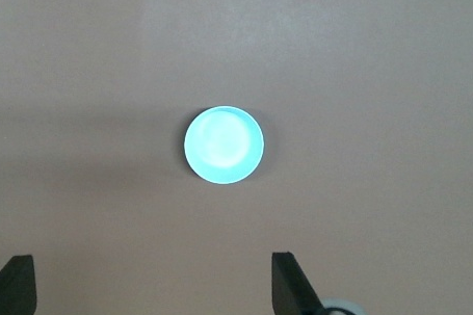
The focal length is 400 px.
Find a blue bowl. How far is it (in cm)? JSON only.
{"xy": [225, 137], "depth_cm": 64.1}
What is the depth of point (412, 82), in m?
0.635
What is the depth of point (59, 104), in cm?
64.9
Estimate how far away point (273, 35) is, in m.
0.630
